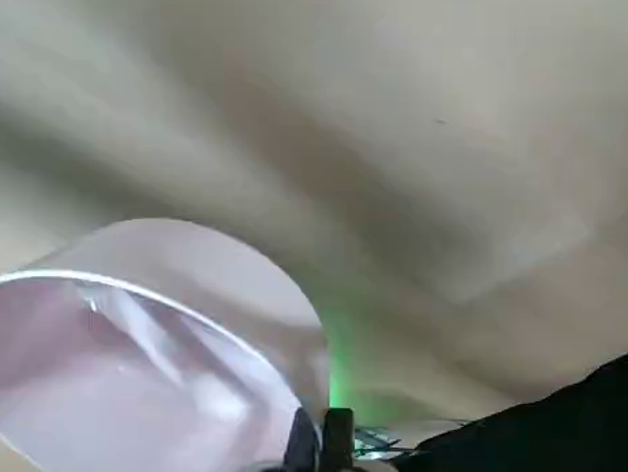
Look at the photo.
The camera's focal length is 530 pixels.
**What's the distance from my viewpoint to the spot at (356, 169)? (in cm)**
43.9 centimeters.

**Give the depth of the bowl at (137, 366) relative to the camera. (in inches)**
8.4 inches.

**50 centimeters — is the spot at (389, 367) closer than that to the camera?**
No.

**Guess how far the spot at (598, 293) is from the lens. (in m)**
0.592 meters.

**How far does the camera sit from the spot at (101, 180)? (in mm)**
446 millimeters.

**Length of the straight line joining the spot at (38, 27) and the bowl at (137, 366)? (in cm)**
24.7 centimeters.

